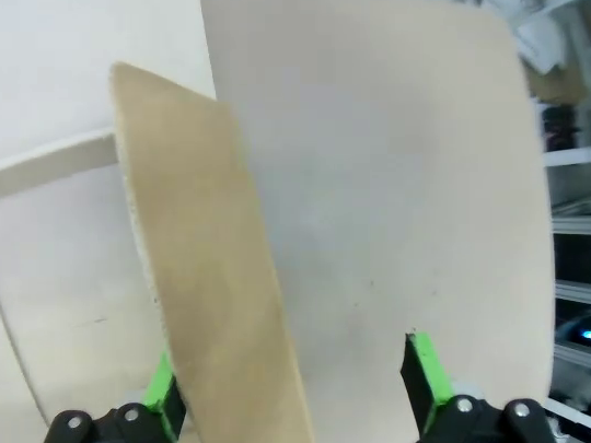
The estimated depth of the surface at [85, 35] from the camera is 18.8 cm.
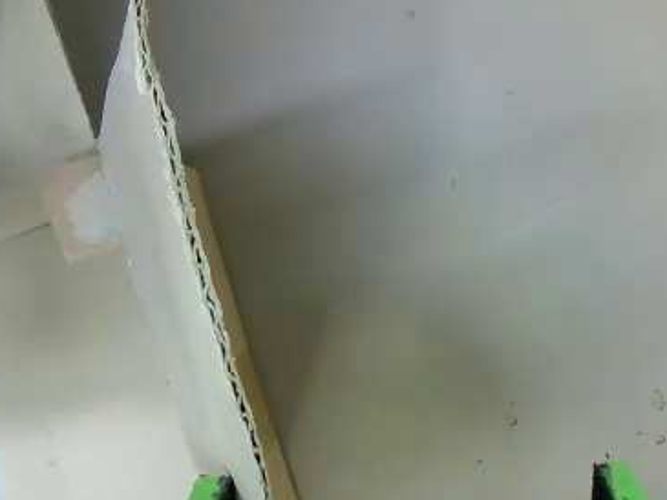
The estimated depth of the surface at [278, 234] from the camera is 31.7 cm.
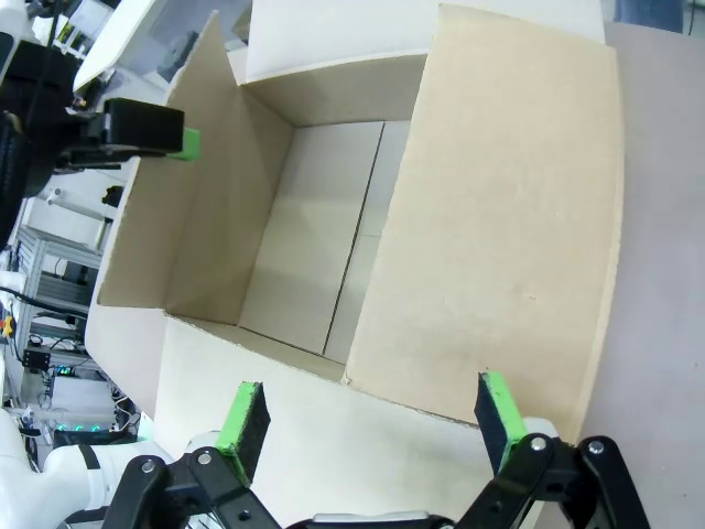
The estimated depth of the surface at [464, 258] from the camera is 18.6 cm.
